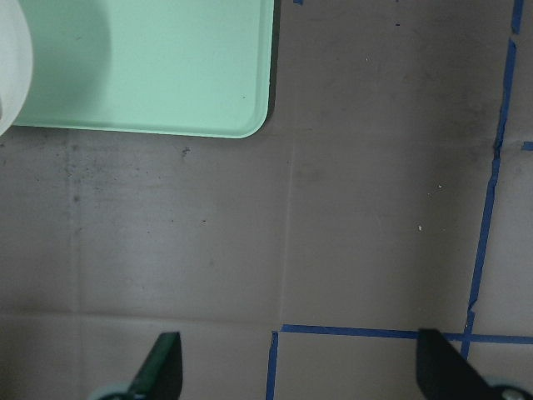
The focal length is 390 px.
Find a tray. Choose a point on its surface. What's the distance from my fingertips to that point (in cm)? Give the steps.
Where the fingertips would meet: at (296, 339), depth ≈ 16.0 cm
Tray: at (175, 67), depth ≈ 42.4 cm
Forward = object depth − fingertip depth = 42.4 − 16.0 = 26.4 cm
Right of the fingertips ≈ -11.3 cm
Down from the fingertips ≈ -20.3 cm
Straight-line distance = √(forward² + right² + down²) = √(26.4² + (-11.3)² + (-20.3)²) = 35.2 cm
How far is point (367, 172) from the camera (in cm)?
44.4
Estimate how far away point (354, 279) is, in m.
0.465
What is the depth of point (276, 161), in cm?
44.2
